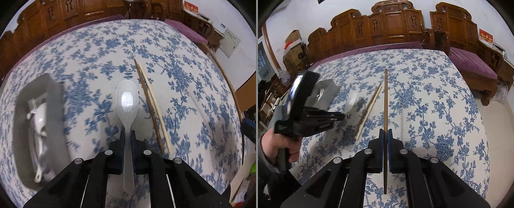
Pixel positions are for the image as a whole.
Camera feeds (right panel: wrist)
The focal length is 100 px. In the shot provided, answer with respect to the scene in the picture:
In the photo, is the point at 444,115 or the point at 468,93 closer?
the point at 444,115

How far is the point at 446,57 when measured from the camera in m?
0.421

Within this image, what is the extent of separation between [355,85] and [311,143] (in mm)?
266

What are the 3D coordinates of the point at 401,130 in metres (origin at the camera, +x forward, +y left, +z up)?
(0.222, -0.037, -0.052)

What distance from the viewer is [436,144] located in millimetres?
183

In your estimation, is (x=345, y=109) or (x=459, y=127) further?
(x=345, y=109)

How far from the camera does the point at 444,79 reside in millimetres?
309

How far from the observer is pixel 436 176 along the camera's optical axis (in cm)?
4.7

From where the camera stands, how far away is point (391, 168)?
66mm

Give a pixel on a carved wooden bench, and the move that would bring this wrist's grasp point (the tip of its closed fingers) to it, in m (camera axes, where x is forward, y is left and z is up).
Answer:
[394,24], offset (0.744, -0.105, 1.055)

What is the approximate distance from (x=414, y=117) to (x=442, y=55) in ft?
1.567

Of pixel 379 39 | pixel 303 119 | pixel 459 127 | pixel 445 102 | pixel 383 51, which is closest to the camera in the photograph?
pixel 303 119

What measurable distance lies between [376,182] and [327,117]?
0.161 metres

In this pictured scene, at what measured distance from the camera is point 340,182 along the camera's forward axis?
0.162 feet

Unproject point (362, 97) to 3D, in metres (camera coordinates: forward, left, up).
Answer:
(0.315, 0.076, 0.034)

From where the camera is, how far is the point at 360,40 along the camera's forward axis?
1083 millimetres

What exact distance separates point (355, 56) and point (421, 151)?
0.681 meters

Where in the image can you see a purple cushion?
(472, 64)

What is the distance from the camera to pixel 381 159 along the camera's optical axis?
0.073 metres
